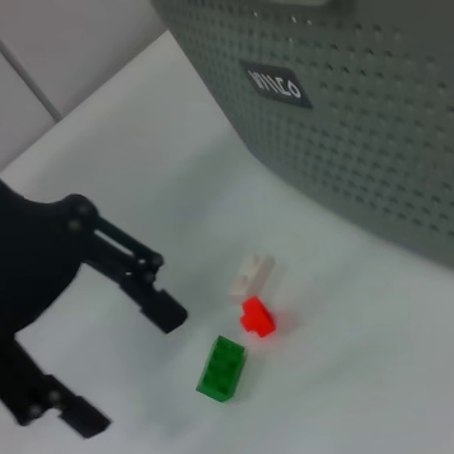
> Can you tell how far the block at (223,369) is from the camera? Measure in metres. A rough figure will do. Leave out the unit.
0.40
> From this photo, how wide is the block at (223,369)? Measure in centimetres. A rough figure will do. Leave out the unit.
2
